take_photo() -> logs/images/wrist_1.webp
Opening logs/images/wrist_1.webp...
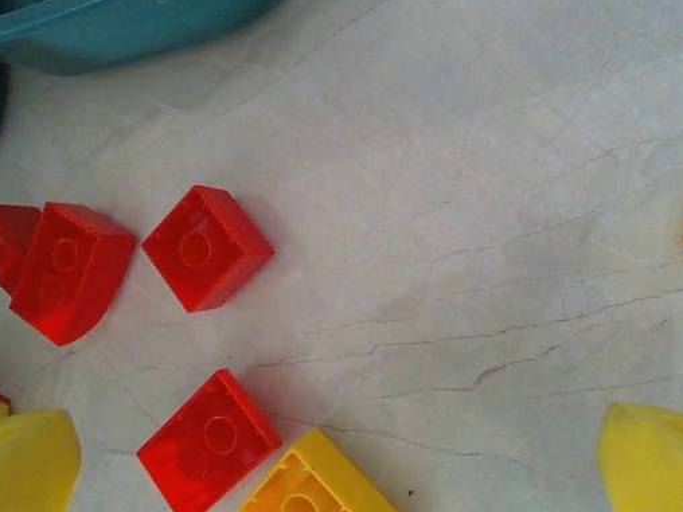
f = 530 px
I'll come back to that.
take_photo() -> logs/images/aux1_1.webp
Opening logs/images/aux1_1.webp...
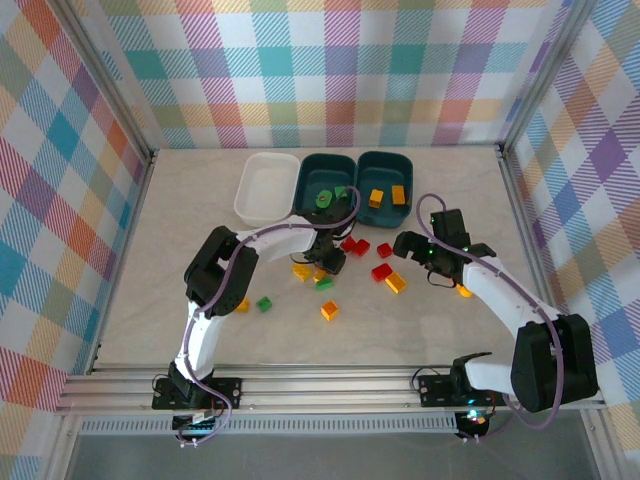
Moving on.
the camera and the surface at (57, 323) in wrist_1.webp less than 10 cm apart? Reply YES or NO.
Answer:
NO
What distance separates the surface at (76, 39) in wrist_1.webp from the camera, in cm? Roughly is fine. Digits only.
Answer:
17
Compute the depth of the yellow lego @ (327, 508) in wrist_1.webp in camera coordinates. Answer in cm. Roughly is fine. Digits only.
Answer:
16
